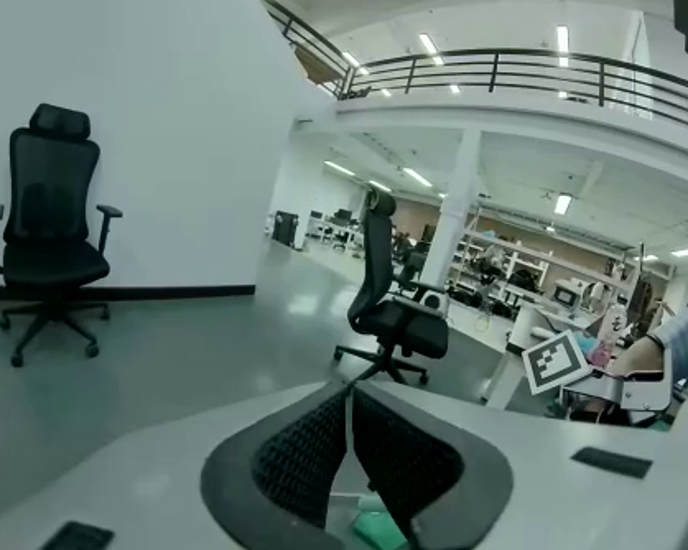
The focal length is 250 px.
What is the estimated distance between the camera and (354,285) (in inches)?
140.40

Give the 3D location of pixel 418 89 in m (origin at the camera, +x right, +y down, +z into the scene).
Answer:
(1.111, -2.727, 3.036)

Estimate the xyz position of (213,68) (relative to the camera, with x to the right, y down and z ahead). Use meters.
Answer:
(-0.869, -1.356, 1.221)

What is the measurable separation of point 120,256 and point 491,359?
331.7 centimetres

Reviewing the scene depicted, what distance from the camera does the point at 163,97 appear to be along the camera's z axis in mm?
1118

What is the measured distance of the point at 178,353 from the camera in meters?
1.206

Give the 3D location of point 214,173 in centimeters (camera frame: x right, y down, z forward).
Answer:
(-92.5, -71.7, 157.2)

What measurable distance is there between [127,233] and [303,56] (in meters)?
3.544

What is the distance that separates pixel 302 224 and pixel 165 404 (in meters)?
4.699

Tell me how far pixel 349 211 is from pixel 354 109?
8.063 feet

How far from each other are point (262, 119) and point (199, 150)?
0.535 metres

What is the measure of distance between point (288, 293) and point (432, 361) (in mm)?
1536

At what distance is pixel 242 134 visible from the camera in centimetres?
158.6

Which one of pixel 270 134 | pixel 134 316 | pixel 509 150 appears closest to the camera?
pixel 134 316

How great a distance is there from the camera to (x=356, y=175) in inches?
202.78

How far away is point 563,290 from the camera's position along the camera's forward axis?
1.981 m

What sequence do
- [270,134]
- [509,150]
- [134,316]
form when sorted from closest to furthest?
[134,316], [270,134], [509,150]

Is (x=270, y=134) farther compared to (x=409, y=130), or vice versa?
(x=409, y=130)

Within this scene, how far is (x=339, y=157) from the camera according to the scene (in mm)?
5005

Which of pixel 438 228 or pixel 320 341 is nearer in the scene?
pixel 320 341

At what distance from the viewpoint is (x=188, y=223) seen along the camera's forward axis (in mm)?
1584

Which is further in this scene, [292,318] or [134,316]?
[292,318]

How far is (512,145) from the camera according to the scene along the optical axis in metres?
2.483
